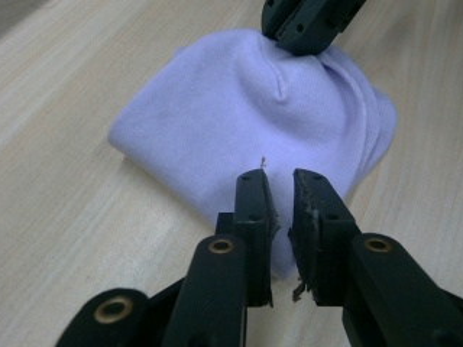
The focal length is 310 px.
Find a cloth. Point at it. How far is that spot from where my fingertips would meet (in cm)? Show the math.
Where the fingertips would meet: at (283, 191), depth ≈ 11.2 cm
Cloth: at (242, 103), depth ≈ 12.1 cm
Forward = object depth − fingertip depth = 12.1 − 11.2 = 0.9 cm
Right of the fingertips ≈ -1.5 cm
Down from the fingertips ≈ -3.3 cm
Straight-line distance = √(forward² + right² + down²) = √(0.9² + (-1.5)² + (-3.3)²) = 3.7 cm
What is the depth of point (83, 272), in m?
0.109
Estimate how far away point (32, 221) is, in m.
0.115
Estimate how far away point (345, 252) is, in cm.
6.9
